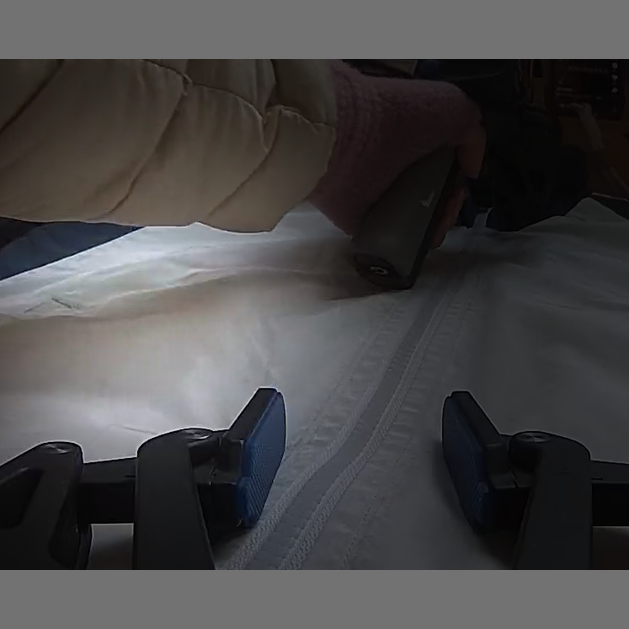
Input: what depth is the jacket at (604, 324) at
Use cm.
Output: The depth is 21.1 centimetres.
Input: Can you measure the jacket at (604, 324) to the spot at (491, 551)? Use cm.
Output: About 13.8 centimetres apart.
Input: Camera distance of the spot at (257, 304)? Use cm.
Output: Approximately 23.6 centimetres.
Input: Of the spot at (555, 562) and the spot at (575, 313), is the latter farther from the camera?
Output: Yes
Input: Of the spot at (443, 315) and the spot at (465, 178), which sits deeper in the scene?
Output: My answer is the spot at (465, 178).
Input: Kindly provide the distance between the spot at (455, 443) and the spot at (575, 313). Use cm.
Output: Around 12.5 centimetres, point to point.
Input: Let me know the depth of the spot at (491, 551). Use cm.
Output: Depth: 10.0 centimetres.
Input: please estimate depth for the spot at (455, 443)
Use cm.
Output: It's about 12.7 centimetres away.
